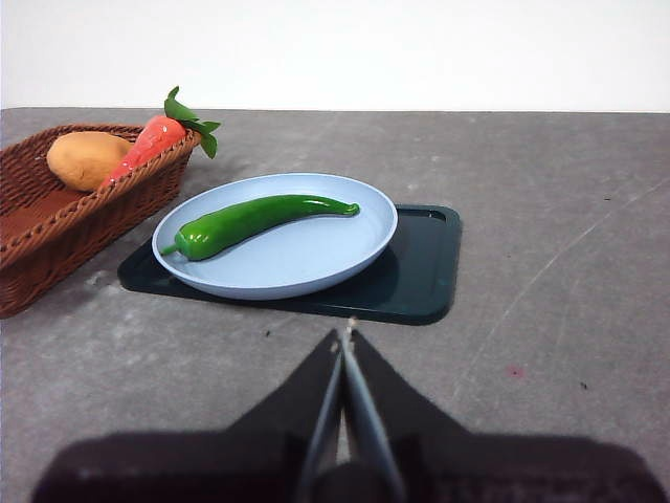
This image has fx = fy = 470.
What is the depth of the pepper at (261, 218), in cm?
40.9
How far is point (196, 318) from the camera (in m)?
0.335
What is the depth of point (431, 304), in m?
0.321
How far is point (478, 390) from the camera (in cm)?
26.6
